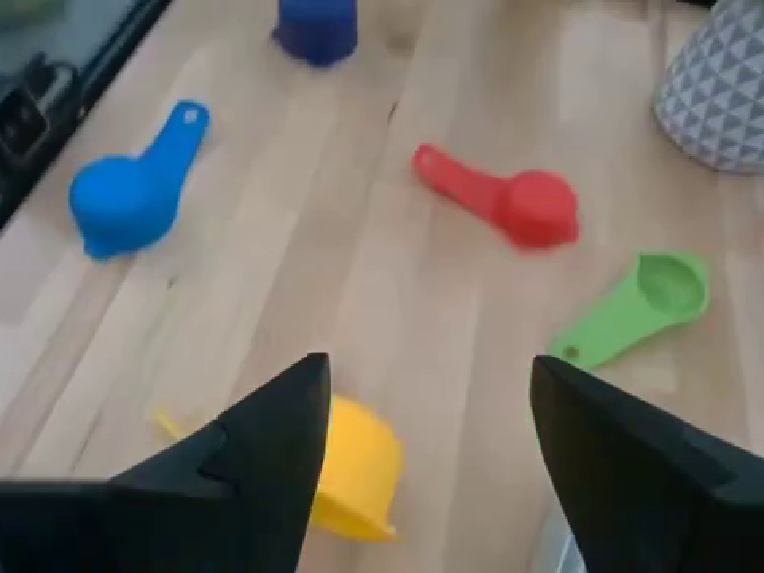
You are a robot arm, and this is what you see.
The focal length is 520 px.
Question: Suppose a fan blew on the white patterned pot at pixel (763, 80) from the side that faces away from the centre of the picture. Which way would it get pushed, left or right?
Answer: Left

Question: If the robot was trying to centre the white patterned pot at pixel (763, 80), did its aim overshoot to the right?
Answer: No

